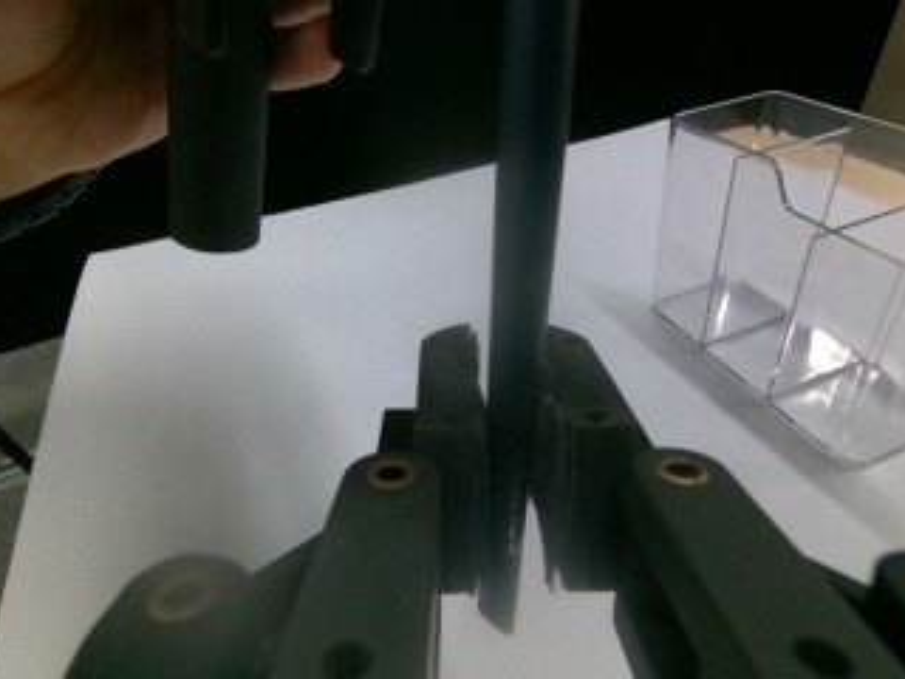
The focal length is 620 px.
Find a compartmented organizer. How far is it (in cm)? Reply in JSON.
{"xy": [852, 261], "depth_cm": 19.9}
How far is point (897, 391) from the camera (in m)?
0.21
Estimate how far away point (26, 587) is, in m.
0.23
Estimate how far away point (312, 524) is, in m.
0.23
